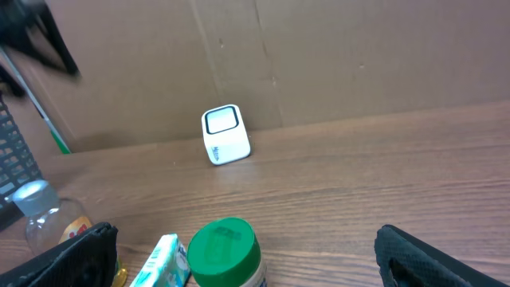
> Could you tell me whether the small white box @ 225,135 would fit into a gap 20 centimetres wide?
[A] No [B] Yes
[B] Yes
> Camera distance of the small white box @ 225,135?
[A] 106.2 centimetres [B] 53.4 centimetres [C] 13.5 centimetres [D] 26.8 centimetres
[B] 53.4 centimetres
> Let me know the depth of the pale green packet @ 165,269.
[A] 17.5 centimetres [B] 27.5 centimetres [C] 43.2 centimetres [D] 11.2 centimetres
[B] 27.5 centimetres
